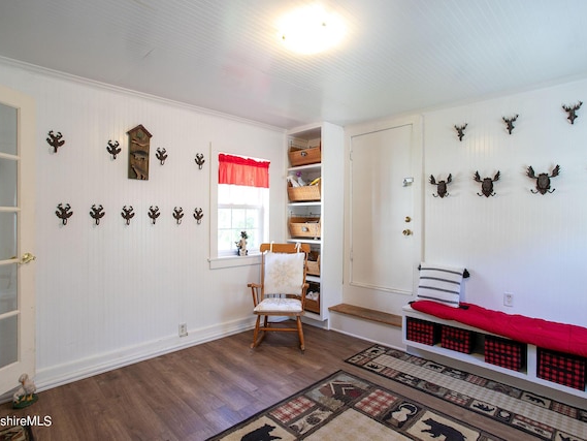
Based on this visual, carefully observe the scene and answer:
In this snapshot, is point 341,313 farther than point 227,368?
Yes

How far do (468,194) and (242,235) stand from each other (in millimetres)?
2403

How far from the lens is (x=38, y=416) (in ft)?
7.02

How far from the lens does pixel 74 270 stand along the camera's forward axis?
2638 millimetres

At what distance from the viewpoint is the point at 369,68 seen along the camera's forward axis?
236cm

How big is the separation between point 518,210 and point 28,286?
3738mm

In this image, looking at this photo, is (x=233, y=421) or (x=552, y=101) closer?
(x=233, y=421)

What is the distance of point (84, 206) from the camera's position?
2.68m

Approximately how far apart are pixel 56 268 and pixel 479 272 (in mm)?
3542

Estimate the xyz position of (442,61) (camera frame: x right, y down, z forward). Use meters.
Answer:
(1.05, -1.12, 2.24)

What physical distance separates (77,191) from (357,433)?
269cm

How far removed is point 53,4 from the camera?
1.72 meters

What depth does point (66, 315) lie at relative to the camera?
2.59m

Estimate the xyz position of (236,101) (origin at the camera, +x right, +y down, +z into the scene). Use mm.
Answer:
(-542, -1144, 3136)

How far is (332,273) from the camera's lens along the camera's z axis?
3.80 metres

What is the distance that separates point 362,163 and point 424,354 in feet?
6.90

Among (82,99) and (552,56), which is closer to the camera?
(552,56)

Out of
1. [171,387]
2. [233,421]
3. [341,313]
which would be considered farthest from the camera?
[341,313]

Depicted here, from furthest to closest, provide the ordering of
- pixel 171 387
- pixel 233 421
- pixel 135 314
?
1. pixel 135 314
2. pixel 171 387
3. pixel 233 421

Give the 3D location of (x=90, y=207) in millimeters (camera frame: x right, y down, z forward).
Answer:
(-1661, -110, 2704)

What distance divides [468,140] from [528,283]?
1.35 meters

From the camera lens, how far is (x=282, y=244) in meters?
3.79

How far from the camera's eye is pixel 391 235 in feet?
11.5
